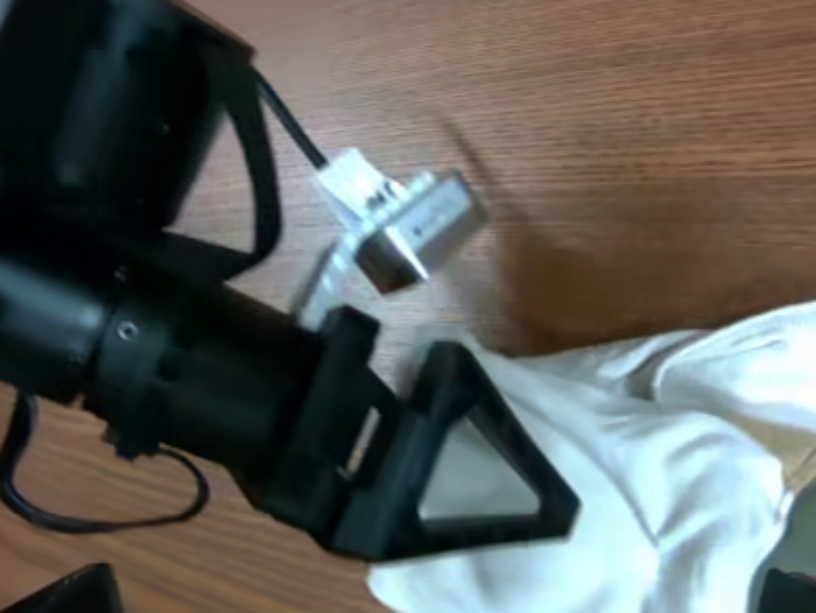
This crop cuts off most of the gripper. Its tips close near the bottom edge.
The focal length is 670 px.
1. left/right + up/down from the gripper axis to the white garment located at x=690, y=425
0.087 m to the right; 0.057 m down.
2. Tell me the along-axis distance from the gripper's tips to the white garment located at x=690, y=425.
About 0.146 m.
